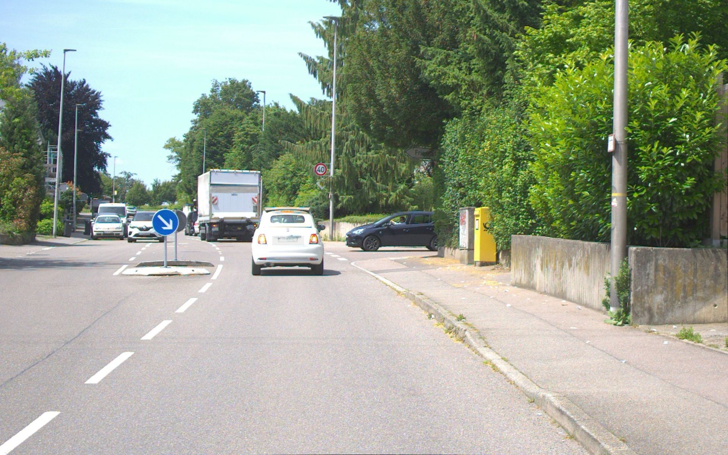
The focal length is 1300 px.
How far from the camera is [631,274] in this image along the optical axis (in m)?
14.9

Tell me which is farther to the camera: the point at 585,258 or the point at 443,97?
the point at 443,97

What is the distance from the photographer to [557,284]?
65.0ft

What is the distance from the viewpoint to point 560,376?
438 inches

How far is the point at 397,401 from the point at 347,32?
5427cm

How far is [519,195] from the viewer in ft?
88.7

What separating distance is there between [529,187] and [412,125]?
7545mm

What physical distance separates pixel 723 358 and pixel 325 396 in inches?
153

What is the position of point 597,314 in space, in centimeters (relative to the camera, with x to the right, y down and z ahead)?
(299, 115, 1644)

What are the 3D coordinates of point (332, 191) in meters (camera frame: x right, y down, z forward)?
(-1.40, -1.54, 63.18)

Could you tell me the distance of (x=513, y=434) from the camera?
340 inches

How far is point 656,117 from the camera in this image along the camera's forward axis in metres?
15.0

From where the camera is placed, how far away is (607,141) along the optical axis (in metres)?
15.7

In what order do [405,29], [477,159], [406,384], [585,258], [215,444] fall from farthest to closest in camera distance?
[405,29] → [477,159] → [585,258] → [406,384] → [215,444]

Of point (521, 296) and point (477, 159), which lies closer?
point (521, 296)

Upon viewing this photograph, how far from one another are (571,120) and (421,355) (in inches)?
195

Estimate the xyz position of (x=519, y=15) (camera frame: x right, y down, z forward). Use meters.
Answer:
(3.71, -4.84, 30.48)

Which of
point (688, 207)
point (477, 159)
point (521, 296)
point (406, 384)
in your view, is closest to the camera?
point (406, 384)

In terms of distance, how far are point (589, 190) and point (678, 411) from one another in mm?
8236

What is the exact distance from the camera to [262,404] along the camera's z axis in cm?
981

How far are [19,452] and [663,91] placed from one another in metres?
9.96

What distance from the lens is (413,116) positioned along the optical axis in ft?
108

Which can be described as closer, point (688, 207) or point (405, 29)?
point (688, 207)
